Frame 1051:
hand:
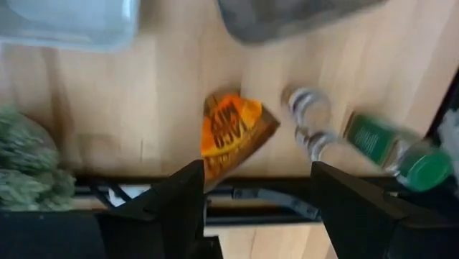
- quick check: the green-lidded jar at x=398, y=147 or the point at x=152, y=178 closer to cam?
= green-lidded jar at x=398, y=147
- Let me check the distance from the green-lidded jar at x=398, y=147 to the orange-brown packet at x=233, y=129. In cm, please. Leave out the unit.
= 17
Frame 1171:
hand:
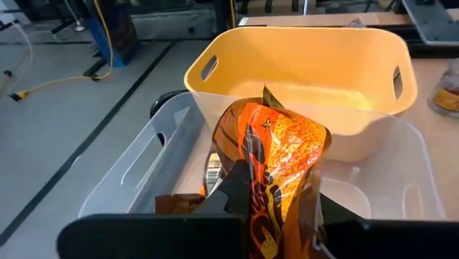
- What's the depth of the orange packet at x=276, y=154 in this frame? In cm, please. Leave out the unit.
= 8
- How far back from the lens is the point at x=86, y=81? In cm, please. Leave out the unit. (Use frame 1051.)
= 24
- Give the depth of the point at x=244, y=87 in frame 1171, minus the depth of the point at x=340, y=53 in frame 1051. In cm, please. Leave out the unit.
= 7
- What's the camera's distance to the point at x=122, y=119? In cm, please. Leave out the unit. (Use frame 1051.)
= 27
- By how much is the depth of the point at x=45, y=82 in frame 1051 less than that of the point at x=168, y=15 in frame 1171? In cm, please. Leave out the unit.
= 310
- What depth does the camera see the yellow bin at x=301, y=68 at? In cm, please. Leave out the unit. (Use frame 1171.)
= 30
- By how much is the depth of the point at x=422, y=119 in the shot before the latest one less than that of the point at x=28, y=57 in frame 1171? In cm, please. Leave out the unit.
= 264
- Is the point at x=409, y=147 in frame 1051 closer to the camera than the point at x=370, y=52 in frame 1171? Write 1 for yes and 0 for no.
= 1
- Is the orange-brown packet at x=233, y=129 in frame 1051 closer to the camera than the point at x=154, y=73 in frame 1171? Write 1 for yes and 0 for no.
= 1
